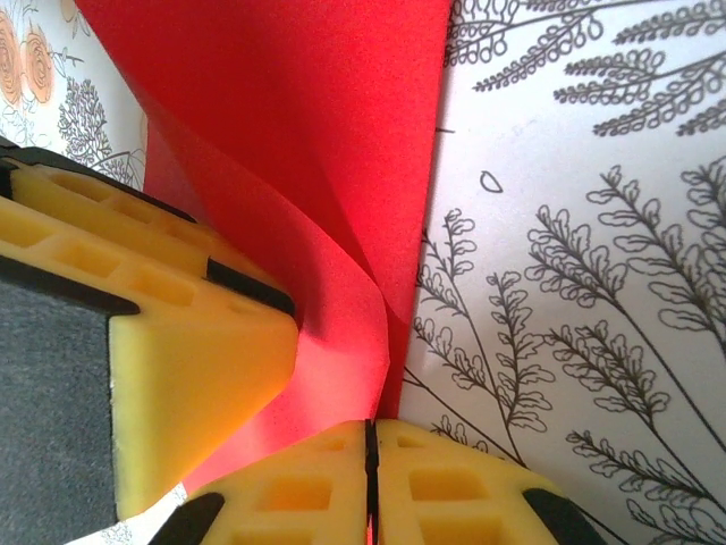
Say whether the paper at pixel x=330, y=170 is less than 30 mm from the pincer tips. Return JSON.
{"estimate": false}
